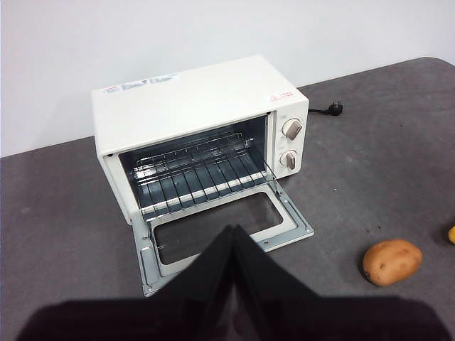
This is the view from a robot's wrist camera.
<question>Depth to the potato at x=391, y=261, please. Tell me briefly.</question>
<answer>49.1cm from the camera.</answer>
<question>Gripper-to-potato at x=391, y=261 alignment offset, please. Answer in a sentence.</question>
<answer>Translate 24.0cm right and 22.8cm down.</answer>
